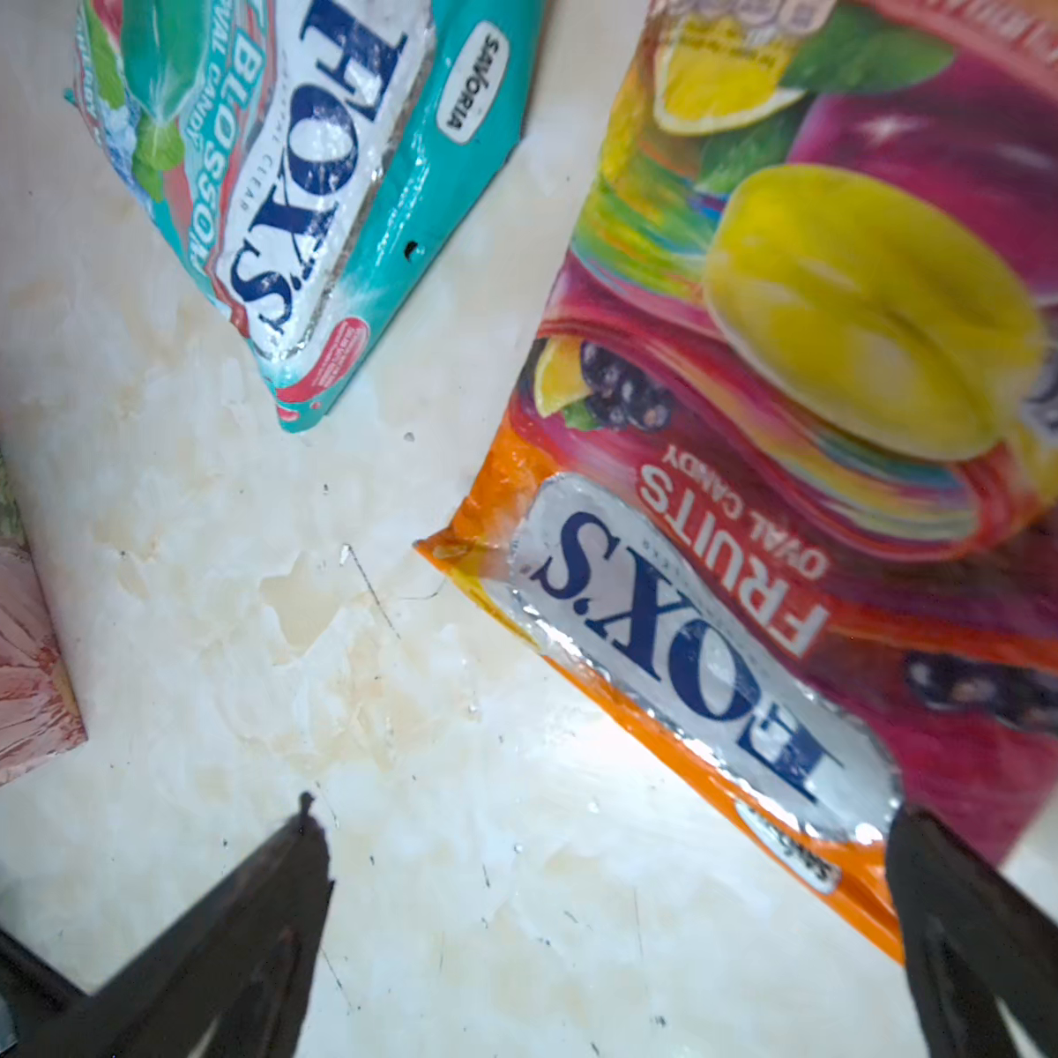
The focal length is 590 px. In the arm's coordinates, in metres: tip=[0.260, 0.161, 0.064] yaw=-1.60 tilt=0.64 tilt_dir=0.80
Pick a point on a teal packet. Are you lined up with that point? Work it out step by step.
Teal packet: pixel (308, 134)
Where the gripper would land if lowered straight down: (676, 749)
Error right in the image ≈ -0.081 m
Error up in the image ≈ 0.127 m
Image right, in the arm's axes = (cos(yaw), sin(yaw)) = (cos(-1.60), sin(-1.60)) = (-0.029, -1.000)
Image up, in the arm's axes = (-sin(yaw), cos(yaw)) = (1.000, -0.029)
Move = error right × image right + error up × image up = -0.081 × (-0.029, -1.000) + 0.127 × (1.000, -0.029) = (0.129, 0.077) m
New position = tip + move = (0.260, 0.161) + (0.129, 0.077) = (0.389, 0.238) m
Length of the move = √(0.129² + 0.077²) = 0.150 m
Lined up (within 0.02 m)? 0.150 ≥ 0.02, so no
